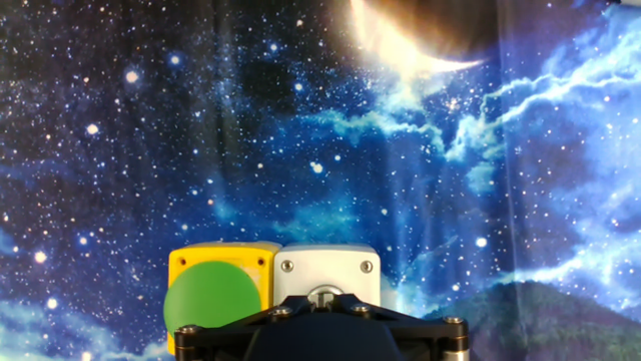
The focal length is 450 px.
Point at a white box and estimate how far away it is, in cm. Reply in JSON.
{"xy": [312, 266], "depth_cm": 29.5}
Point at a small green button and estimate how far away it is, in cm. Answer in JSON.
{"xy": [212, 299], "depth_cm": 28.2}
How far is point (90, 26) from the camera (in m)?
0.377
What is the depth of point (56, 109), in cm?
37.5
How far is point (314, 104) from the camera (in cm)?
37.1
